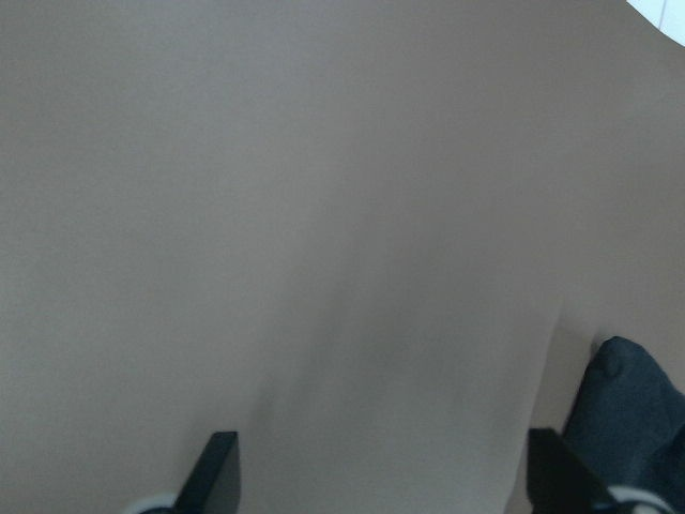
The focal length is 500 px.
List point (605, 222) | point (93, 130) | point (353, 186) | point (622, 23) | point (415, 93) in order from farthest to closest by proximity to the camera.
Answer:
point (622, 23) > point (605, 222) > point (415, 93) > point (353, 186) > point (93, 130)

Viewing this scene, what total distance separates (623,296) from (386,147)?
7.44 inches

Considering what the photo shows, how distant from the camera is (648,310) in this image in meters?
0.33

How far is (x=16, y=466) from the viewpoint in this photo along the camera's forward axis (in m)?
0.18

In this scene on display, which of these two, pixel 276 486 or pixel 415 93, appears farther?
pixel 415 93

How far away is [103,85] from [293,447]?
0.591 ft

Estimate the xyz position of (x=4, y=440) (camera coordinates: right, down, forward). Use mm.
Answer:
(-125, 67, 182)

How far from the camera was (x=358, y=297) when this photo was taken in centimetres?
24.8

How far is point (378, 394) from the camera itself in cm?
24.4

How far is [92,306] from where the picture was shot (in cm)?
20.1

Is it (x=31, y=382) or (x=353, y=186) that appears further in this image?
(x=353, y=186)

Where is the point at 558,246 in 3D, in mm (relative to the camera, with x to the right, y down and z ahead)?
(134, -8, 310)

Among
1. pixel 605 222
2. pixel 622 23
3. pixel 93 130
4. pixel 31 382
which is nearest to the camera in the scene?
pixel 31 382

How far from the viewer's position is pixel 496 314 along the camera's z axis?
0.28 meters

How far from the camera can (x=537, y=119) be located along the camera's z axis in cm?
32.3

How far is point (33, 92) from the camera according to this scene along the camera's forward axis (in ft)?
0.67

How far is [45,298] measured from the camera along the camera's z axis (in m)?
0.20

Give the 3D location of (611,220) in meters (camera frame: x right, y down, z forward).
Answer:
(0.182, -0.026, 0.335)

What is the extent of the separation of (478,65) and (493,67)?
0.01 metres

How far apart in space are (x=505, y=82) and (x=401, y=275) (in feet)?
0.50

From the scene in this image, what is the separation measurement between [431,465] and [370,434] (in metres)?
0.04

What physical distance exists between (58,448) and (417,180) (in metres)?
0.21
